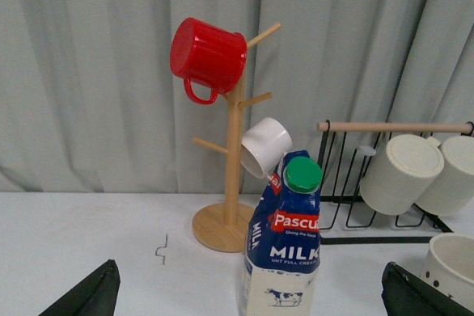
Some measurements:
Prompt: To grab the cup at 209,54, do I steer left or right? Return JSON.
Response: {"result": "left"}

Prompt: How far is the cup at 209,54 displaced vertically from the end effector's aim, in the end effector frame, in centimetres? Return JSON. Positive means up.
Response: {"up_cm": 2.8}

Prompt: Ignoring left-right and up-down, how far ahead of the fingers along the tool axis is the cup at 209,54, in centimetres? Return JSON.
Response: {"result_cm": 30.7}

